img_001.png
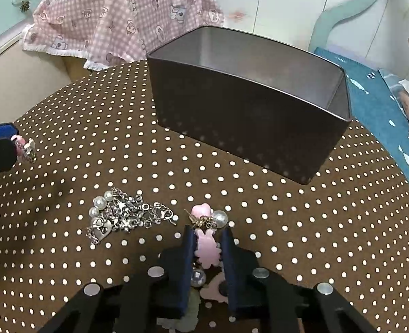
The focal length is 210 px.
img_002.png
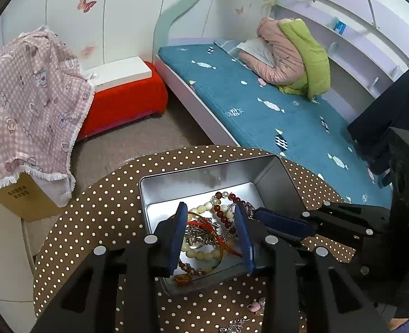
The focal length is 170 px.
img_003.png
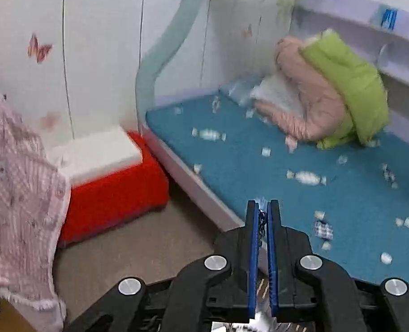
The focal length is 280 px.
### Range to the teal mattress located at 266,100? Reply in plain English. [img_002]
Depth: 0.894 m.

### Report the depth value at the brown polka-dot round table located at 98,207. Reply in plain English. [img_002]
The depth is 0.170 m.

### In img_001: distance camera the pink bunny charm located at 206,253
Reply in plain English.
Estimated at 0.114 m.

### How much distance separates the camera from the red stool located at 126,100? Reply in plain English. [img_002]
It's about 0.927 m away.

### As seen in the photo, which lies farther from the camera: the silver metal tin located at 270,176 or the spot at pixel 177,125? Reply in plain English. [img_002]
It's the spot at pixel 177,125.

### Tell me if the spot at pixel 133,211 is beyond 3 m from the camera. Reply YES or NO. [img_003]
NO

